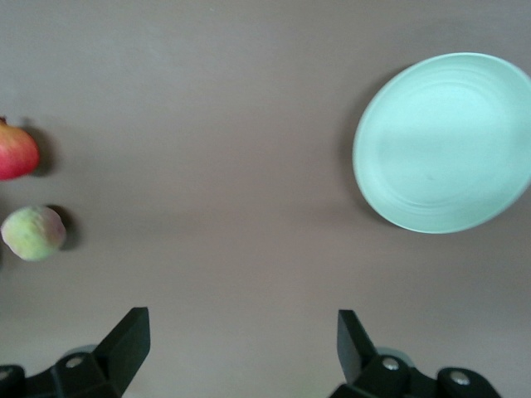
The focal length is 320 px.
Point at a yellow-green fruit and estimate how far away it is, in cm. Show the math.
Location: (34, 232)
Endpoints: (21, 208), (46, 257)
Apparent size = sqrt((46 - 21)**2 + (257 - 208)**2) = 55 px
Actual size ~ 8.0 cm
Distance = focal length * actual size / apparent size = 320 * 8.0 / 55 = 46.5 cm
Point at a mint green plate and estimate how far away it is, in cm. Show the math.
Location: (441, 152)
Endpoints: (441, 55), (441, 232)
Apparent size = 232 - 55 = 177 px
Actual size ~ 22.4 cm
Distance = focal length * actual size / apparent size = 320 * 22.4 / 177 = 40.5 cm
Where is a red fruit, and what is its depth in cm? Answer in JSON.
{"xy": [19, 149], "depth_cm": 43.0}
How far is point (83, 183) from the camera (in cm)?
48.8
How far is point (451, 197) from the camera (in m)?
0.435
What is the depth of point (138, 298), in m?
0.547
